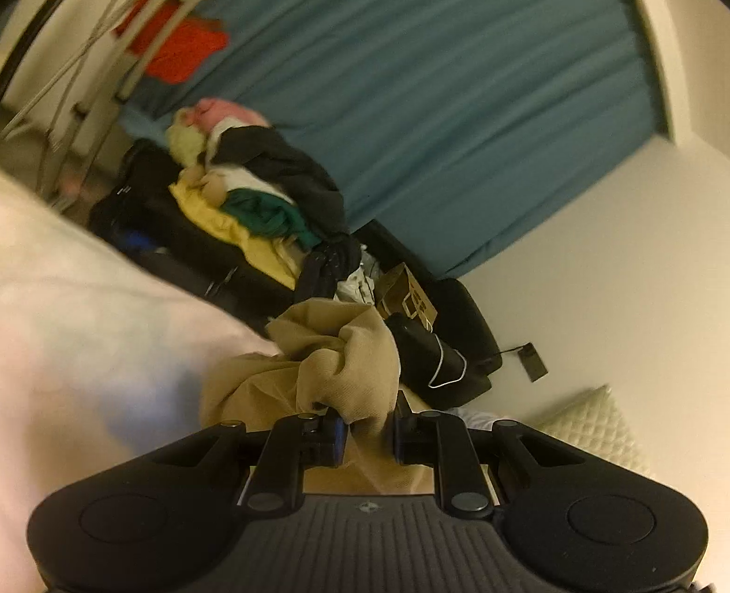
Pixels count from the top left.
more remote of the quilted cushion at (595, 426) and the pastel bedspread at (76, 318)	the quilted cushion
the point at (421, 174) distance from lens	1.48 m
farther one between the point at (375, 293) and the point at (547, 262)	the point at (547, 262)
